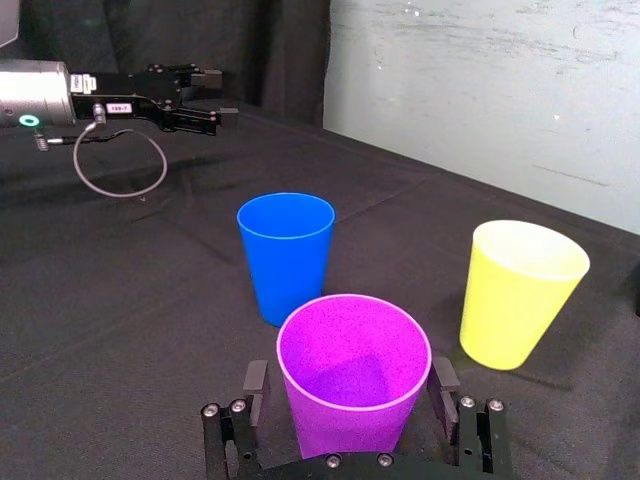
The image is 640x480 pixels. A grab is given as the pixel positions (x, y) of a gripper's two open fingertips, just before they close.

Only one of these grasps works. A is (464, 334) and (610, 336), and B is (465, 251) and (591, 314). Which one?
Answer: B

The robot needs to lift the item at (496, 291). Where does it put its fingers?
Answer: [[448, 263], [592, 312]]

